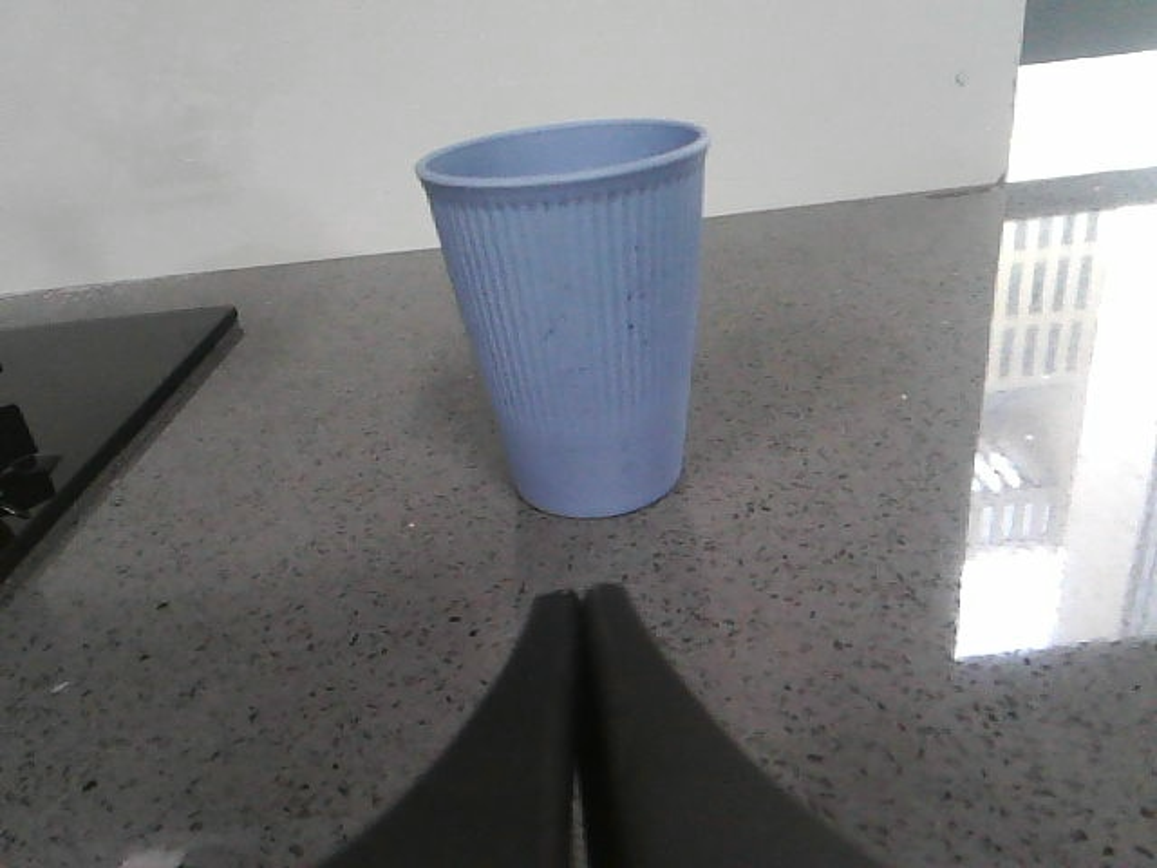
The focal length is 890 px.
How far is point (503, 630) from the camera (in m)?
0.232
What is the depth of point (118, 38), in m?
0.511
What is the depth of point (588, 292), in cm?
23.1
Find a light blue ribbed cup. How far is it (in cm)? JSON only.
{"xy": [568, 221], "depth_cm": 22.0}
